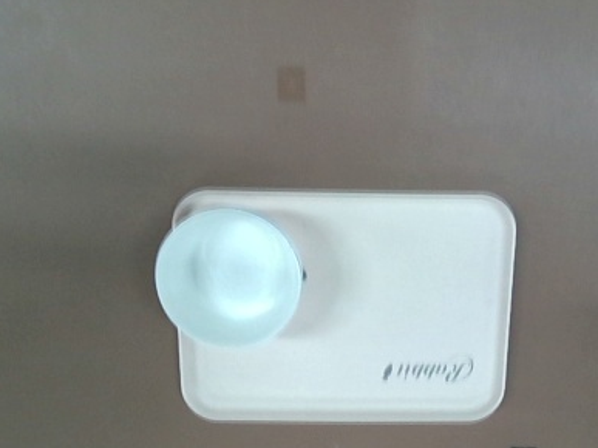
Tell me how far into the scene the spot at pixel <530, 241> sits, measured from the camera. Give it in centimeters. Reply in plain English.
The range from the camera to the spot at pixel <530, 241> is 53.4 centimeters.
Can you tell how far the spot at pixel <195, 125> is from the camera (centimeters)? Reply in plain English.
The spot at pixel <195, 125> appears at a camera distance of 54.4 centimeters.
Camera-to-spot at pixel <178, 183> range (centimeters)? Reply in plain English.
The z-distance from the camera to the spot at pixel <178, 183> is 55.5 centimeters.
